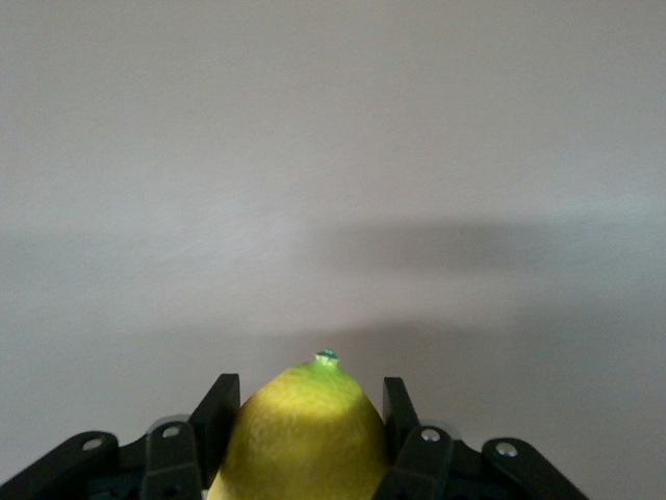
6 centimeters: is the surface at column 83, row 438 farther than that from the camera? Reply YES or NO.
YES
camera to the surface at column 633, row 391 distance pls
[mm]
It's 247 millimeters away.
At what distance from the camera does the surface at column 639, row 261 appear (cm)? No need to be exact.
The camera is 24 centimeters from the surface at column 639, row 261.
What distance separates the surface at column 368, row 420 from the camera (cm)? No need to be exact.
It's roughly 13 centimeters from the lens.
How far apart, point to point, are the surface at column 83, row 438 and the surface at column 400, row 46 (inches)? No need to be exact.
Around 10 inches, point to point.
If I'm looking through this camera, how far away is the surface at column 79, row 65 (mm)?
251 millimeters from the camera.
